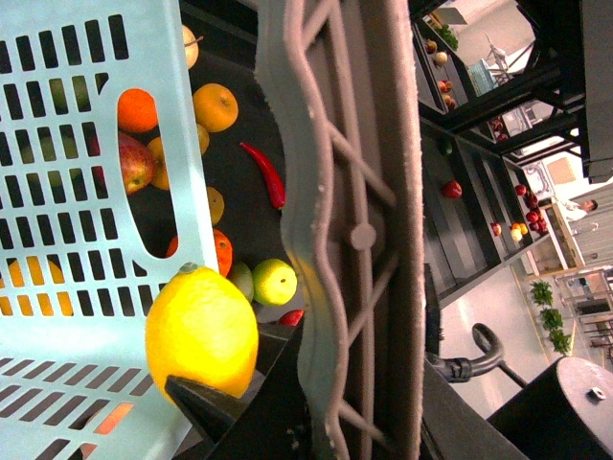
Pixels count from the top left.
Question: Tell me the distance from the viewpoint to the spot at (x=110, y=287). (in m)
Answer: 0.257 metres

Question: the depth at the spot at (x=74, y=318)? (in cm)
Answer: 26.5 centimetres

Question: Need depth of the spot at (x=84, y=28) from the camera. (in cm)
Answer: 22.3 centimetres

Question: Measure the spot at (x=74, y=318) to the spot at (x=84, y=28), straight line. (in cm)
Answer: 18.8 centimetres

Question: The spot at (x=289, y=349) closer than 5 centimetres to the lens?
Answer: no

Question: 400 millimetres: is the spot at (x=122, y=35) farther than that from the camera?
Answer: no

